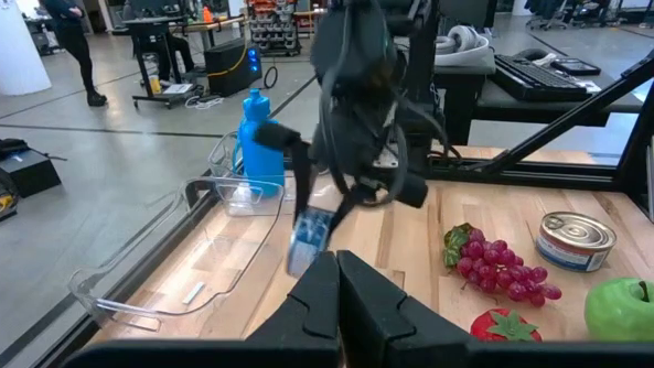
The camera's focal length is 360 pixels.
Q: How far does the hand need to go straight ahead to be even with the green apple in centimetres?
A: about 20.2 centimetres
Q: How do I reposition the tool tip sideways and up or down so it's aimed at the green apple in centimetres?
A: 30.2 centimetres to the right and 15.9 centimetres down
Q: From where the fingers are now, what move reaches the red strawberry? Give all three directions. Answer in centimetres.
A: 17.5 centimetres to the right, 17.3 centimetres down and 18.3 centimetres forward
